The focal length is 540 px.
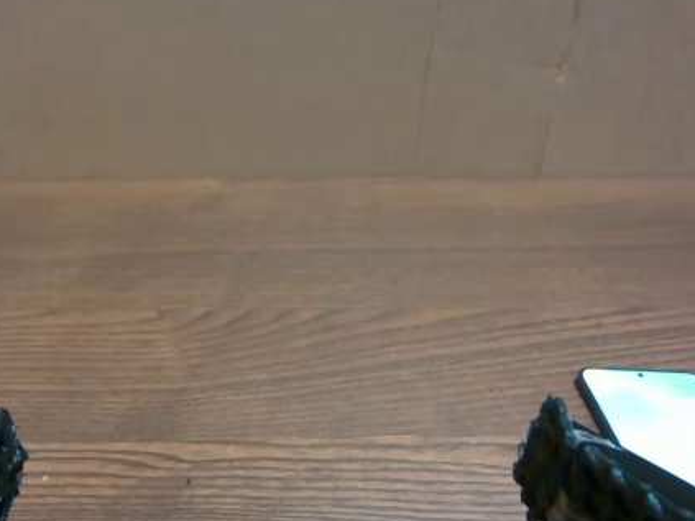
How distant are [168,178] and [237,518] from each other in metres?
0.433

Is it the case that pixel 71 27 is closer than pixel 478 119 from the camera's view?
Yes

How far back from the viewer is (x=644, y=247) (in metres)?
0.520

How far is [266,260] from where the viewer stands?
0.459 metres

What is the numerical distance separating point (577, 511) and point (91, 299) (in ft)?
1.264

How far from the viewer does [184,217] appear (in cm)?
51.6

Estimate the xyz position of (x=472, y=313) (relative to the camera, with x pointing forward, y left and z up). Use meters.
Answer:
(0.414, -0.091, -0.039)

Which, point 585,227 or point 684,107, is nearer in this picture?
point 585,227

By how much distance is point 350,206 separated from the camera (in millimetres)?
557

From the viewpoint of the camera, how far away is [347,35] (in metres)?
0.548

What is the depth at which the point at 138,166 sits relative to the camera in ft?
1.927

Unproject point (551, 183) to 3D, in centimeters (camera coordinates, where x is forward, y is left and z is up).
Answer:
(63.5, -22.8, 8.8)

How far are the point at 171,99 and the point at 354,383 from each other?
382mm

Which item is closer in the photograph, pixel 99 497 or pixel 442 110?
pixel 99 497

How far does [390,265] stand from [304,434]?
195 mm

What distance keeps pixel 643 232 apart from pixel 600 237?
0.046 meters

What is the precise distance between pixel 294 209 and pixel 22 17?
1.105ft

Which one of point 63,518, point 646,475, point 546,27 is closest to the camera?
point 646,475

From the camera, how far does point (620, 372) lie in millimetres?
359

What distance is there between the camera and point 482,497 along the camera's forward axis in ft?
0.925

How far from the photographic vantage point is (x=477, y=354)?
37.4 cm

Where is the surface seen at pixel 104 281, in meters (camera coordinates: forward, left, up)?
(0.414, 0.198, -0.017)

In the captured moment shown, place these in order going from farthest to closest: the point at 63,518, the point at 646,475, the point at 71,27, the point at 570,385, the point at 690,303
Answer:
the point at 71,27, the point at 690,303, the point at 570,385, the point at 63,518, the point at 646,475
